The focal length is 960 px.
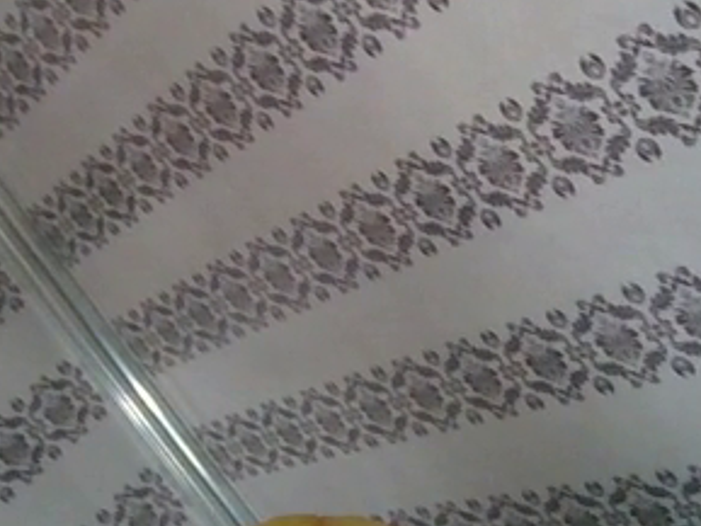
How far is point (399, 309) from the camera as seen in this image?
2.323 feet

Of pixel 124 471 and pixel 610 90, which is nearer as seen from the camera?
pixel 610 90

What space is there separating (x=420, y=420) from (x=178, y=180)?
0.272 metres

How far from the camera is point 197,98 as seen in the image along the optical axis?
27.77 inches

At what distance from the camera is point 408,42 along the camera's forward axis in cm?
57.8

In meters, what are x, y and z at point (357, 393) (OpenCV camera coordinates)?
(0.005, 0.106, 0.788)

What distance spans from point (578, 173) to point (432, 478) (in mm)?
332

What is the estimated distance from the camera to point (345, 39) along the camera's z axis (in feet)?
1.975

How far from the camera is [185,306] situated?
2.805 ft

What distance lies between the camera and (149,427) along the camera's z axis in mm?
954

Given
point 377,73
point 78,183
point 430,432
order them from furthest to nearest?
1. point 78,183
2. point 430,432
3. point 377,73

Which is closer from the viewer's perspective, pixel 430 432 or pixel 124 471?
pixel 430 432

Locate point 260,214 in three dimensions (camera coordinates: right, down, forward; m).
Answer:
(-0.070, -0.038, 0.736)

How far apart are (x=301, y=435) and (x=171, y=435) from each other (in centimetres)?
16.7

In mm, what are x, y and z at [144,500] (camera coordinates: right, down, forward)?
(-204, 233, 947)

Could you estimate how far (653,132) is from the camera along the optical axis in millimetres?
522

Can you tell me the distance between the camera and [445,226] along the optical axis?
2.106ft

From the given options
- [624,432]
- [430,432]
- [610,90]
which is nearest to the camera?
[610,90]

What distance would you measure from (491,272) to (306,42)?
0.640 ft

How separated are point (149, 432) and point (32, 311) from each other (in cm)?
16.6

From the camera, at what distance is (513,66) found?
0.549 metres

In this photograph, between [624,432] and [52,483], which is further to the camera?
[52,483]

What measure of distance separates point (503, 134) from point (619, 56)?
9.1cm
